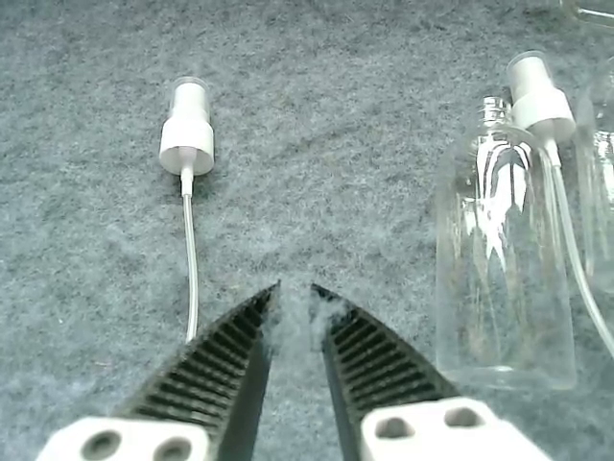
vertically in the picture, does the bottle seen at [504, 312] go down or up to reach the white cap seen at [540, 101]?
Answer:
Up.
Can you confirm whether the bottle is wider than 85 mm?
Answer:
No.
